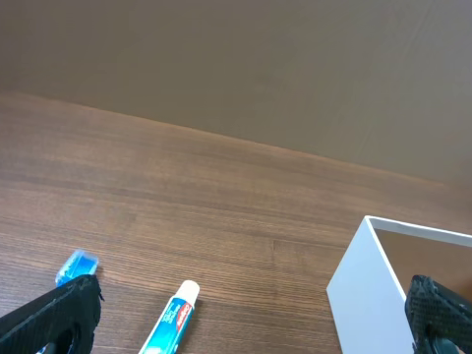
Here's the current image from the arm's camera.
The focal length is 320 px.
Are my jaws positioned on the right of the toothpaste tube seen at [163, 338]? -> Yep.
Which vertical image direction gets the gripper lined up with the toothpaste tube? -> down
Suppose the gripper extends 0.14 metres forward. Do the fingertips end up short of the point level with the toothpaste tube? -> Nope.
